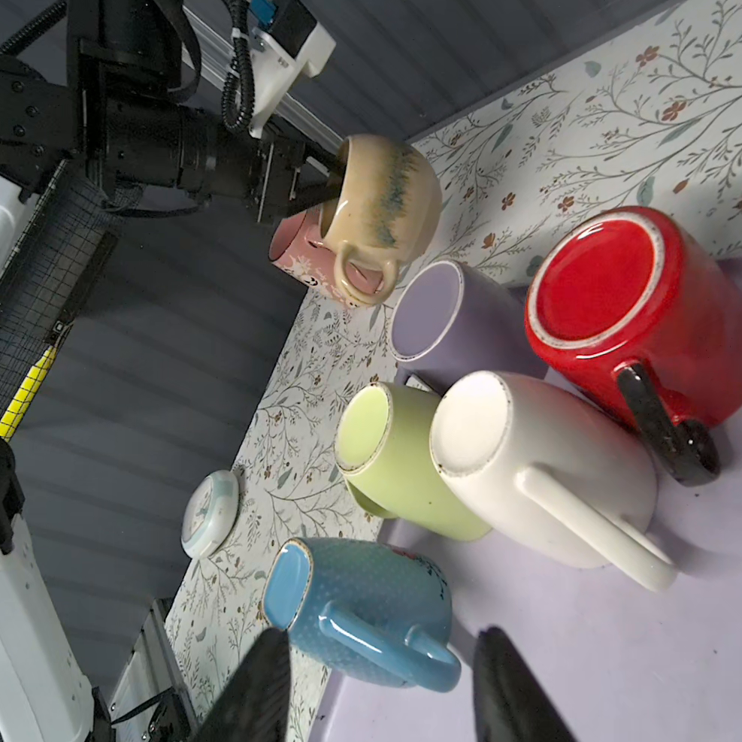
If a cord tied at the lens exactly reached the handle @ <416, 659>, would it be too short for the cream mug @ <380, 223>? Yes.
Suppose the cream mug were placed in the handle's spot. Would it appear larger in the camera image than it does now? Yes.
Rotate this image 180 degrees: would the cream mug then appear lower than the handle? Yes.
Is the tray @ <666, 674> closer to the image's right edge than to its left edge? Yes.
